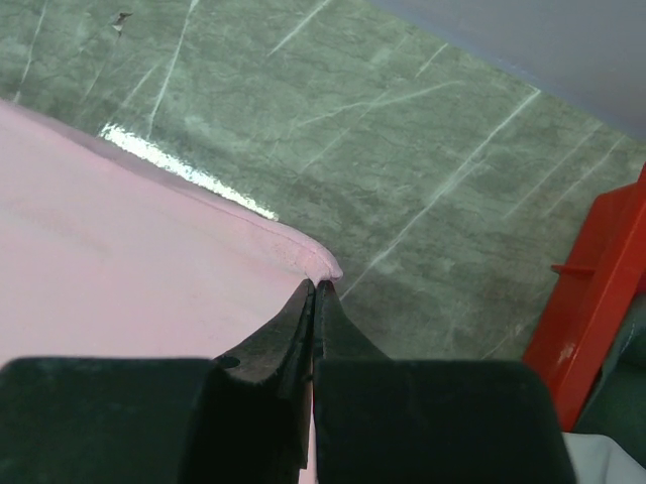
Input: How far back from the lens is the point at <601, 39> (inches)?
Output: It's roughly 8.3 in from the lens.
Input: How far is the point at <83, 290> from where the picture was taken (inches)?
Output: I'd estimate 9.2 in.
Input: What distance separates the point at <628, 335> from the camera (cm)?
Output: The point at <628, 335> sits about 18.4 cm away.
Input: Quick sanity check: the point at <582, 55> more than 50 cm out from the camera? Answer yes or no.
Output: No.
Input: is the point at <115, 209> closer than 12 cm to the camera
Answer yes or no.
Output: No.
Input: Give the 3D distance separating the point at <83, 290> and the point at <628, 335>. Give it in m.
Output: That's roughly 0.291 m.
